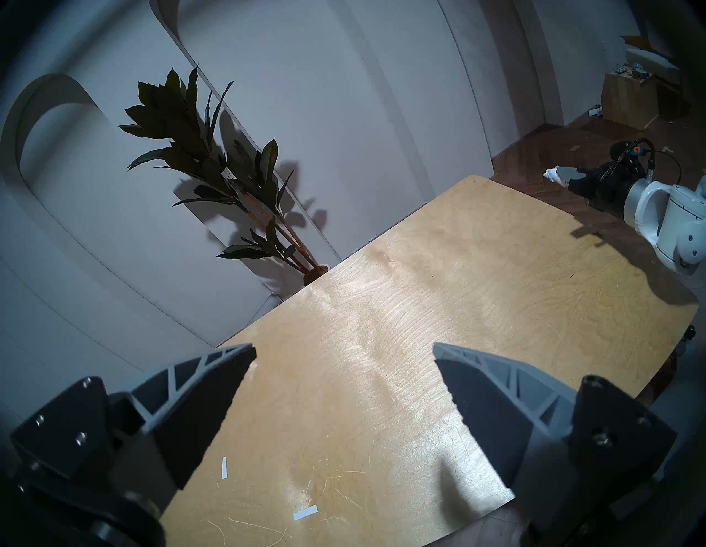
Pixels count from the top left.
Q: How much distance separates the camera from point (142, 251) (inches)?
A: Depth: 63.0 in.
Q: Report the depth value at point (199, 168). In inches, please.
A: 44.8 in from the camera.
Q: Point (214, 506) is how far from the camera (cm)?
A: Roughly 42.2 cm.
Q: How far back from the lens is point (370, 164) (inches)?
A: About 69.0 in from the camera.
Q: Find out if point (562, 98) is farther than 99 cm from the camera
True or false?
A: True.
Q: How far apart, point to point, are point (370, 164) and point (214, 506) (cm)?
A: Estimated: 181.5 cm.
